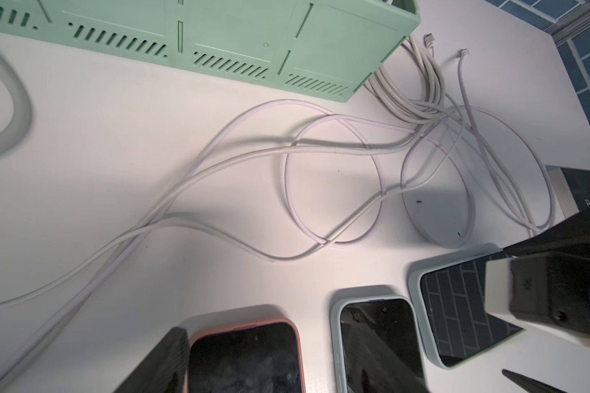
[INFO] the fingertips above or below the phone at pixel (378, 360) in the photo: above
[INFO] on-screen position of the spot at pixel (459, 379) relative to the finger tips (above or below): below
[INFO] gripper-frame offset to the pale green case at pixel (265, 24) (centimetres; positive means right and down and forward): -0.2, -10.9, 13.4
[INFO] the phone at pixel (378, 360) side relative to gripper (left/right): right
